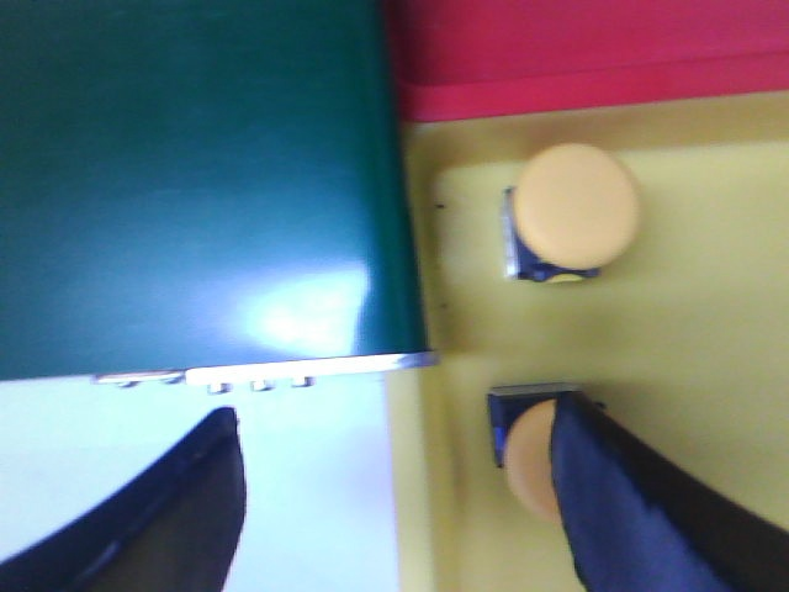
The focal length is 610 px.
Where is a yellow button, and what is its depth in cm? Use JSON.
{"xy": [573, 200], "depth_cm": 18.6}
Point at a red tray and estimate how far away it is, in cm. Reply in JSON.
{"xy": [472, 58], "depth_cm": 26.4}
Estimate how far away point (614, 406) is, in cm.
25.4
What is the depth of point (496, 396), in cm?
23.3
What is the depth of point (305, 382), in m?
0.20
